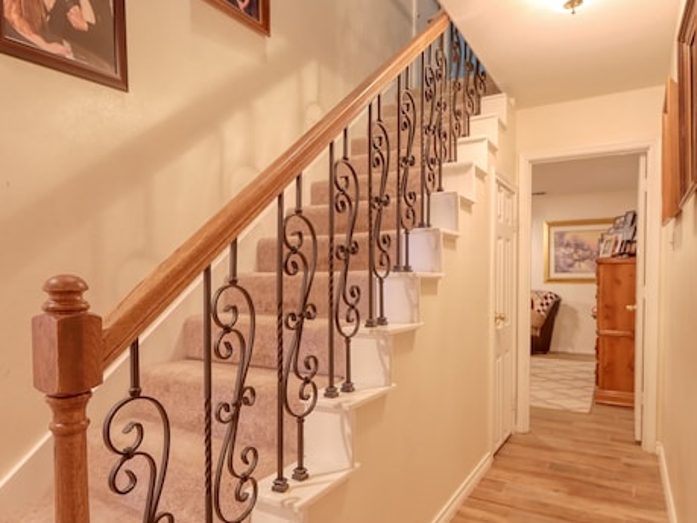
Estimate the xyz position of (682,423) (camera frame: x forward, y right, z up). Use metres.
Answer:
(1.98, 1.39, -0.68)

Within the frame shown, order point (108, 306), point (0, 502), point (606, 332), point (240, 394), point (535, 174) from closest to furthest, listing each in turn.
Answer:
point (240, 394) < point (0, 502) < point (108, 306) < point (606, 332) < point (535, 174)

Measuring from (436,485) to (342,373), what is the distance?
0.90 metres

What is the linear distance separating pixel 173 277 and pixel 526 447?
326 cm

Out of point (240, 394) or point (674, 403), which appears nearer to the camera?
point (240, 394)

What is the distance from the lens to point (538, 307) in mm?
7345

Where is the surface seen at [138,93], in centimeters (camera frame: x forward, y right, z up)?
(218, -92, 73)

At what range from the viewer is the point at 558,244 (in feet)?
25.4

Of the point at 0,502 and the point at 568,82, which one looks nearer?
the point at 0,502

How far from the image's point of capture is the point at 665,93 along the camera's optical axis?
9.55 feet

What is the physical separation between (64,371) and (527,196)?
3525 mm

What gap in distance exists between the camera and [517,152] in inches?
145

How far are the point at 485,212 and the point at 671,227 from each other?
988 mm

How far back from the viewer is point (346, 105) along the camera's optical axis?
1618 mm

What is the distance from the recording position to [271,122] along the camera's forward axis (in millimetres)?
2898

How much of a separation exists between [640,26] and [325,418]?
2441 mm

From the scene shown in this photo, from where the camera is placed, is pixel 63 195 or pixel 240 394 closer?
pixel 240 394

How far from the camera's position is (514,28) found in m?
2.53

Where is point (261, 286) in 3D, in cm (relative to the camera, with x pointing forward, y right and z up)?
(236, -42, -13)

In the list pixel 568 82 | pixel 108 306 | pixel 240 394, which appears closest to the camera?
pixel 240 394

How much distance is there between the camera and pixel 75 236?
1935 millimetres

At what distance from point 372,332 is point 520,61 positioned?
2.04m

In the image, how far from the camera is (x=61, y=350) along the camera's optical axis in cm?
78
